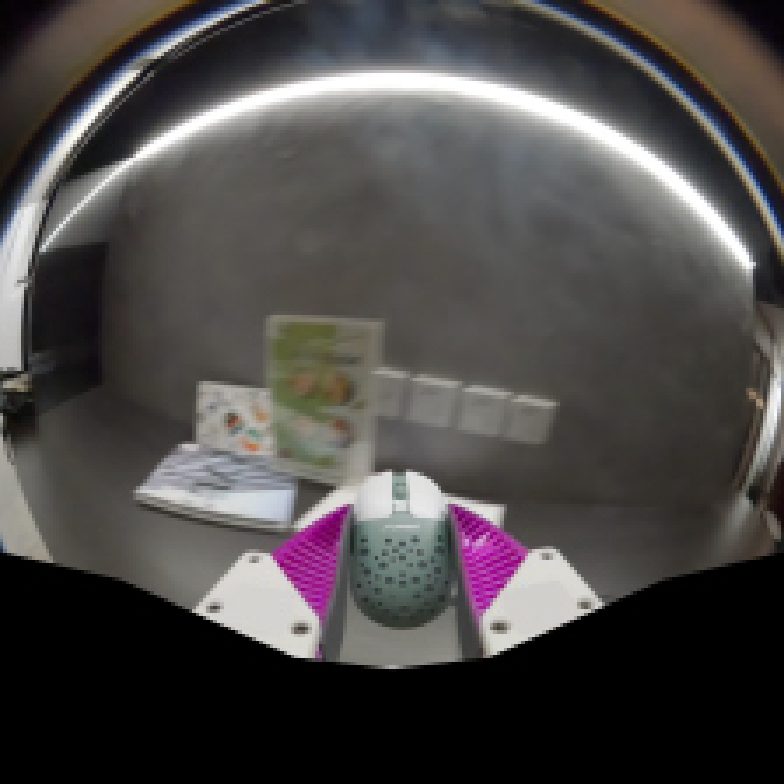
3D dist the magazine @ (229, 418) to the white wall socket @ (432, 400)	44.9 cm.
